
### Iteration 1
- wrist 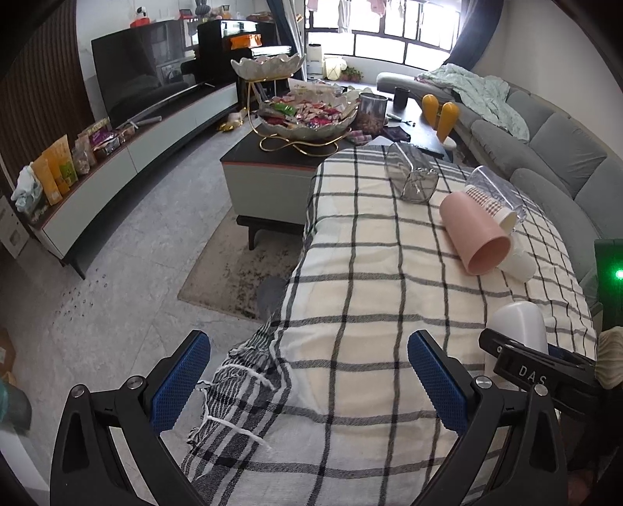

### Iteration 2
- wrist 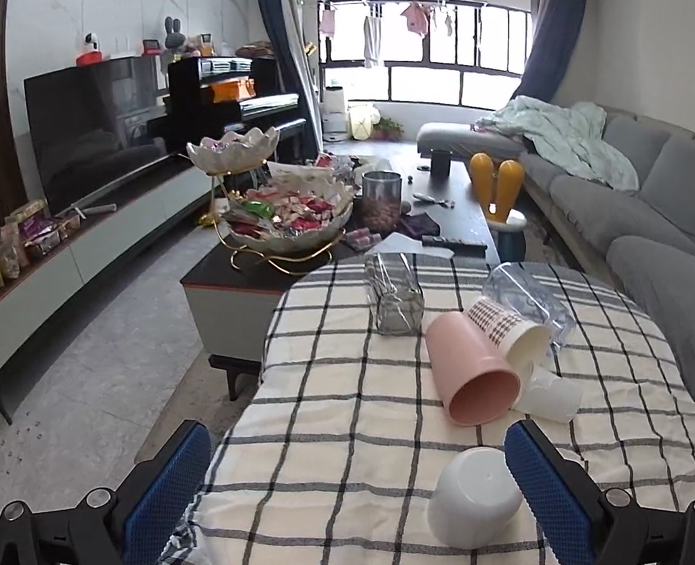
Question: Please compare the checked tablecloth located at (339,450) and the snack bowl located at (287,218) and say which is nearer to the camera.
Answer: the checked tablecloth

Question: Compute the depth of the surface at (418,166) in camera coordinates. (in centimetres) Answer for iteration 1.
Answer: 30.2 cm

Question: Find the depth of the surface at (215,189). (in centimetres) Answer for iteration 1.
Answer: 118.6 cm

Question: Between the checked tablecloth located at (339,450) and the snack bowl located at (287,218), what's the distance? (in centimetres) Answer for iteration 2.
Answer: 54.0 cm

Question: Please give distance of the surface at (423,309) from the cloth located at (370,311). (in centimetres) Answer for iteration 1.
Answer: 6.1 cm

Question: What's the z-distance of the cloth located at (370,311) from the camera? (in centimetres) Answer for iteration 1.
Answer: 23.3 cm

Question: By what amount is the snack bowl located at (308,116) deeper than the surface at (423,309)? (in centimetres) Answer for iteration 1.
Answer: 32.9 cm

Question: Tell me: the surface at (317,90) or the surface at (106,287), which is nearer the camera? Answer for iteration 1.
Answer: the surface at (317,90)

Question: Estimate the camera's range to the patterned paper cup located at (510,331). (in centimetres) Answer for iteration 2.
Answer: 32.8 cm

